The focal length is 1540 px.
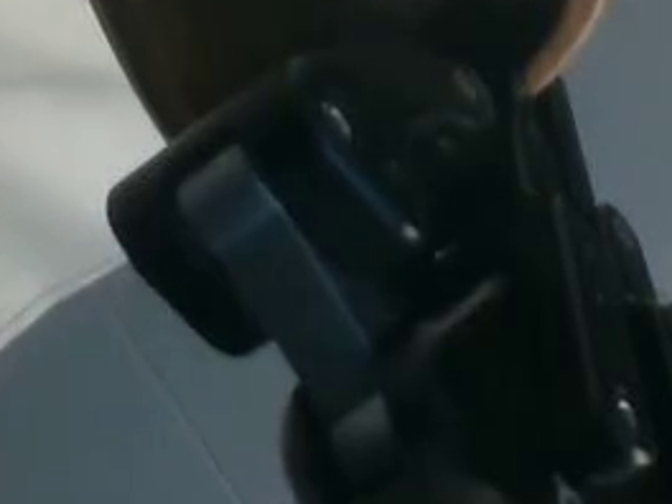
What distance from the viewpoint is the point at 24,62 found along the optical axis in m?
0.546

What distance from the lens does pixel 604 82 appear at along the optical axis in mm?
1120

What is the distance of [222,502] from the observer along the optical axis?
4.214 feet

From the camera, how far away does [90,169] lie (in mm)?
653

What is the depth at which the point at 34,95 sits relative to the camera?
1.872 feet

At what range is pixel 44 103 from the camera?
580 millimetres

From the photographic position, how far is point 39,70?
1.834 ft

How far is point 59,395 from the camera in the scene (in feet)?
4.481

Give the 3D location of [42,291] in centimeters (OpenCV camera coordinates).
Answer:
(-14.0, 1.9, 73.2)

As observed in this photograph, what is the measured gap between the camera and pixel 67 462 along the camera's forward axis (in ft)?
4.469
